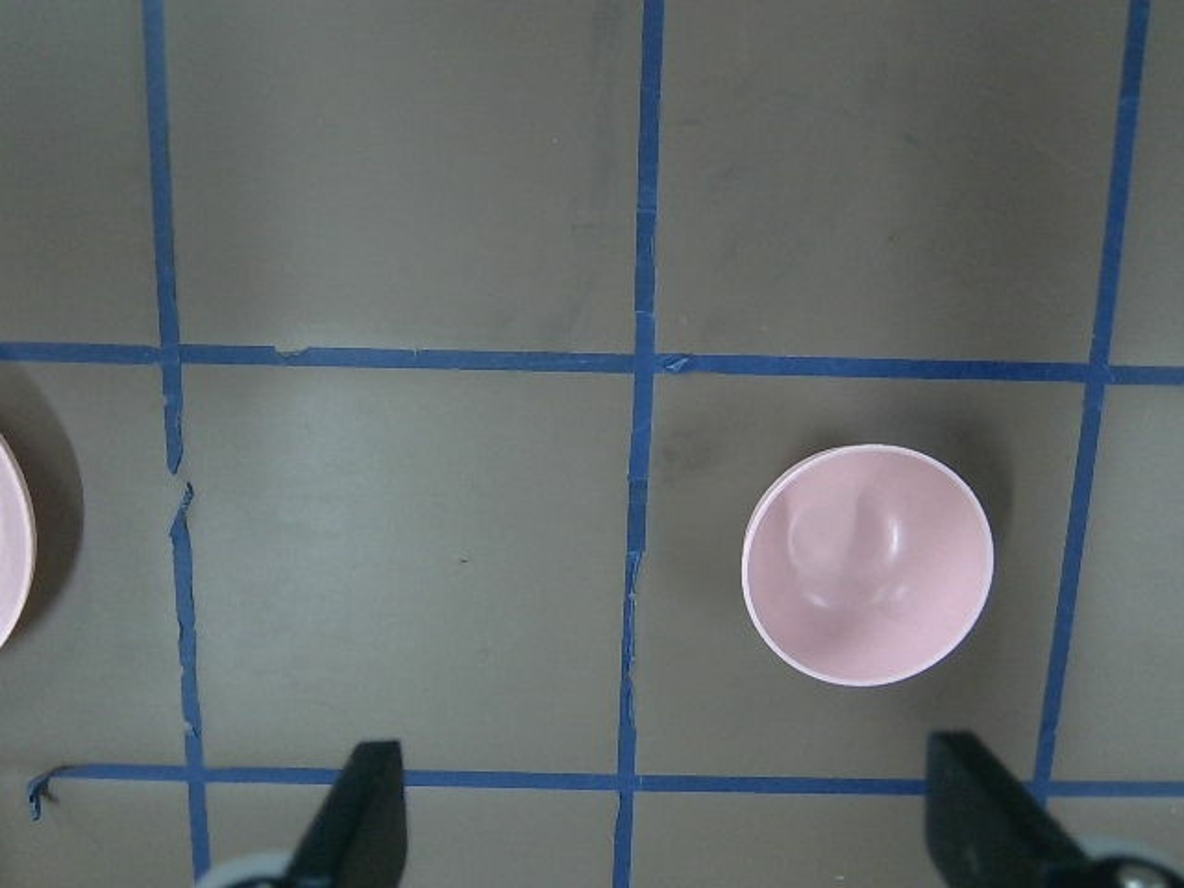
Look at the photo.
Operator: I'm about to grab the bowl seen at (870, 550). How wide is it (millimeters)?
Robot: 117 millimeters
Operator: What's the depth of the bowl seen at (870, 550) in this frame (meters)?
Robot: 0.458 meters
